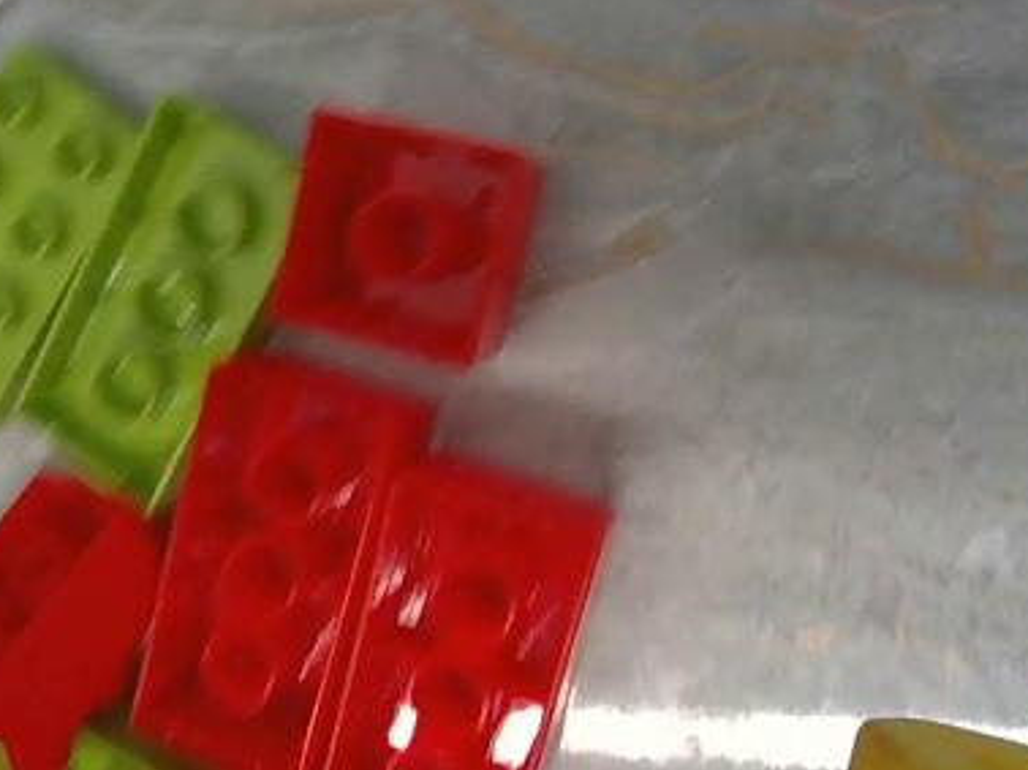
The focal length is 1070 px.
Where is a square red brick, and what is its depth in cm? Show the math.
Position in the image: (412, 238)
Endpoints: (297, 212), (524, 266)
Size in pixels = √((524 − 297)² + (266 − 212)²) = 233 px
True size ≈ 3.5 cm
Distance = focal length × true size ÷ size in pixels = 1070 × 3.5 ÷ 233 = 16.1 cm
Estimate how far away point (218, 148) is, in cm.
17.4
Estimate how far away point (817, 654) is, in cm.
16.3
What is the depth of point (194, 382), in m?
0.179
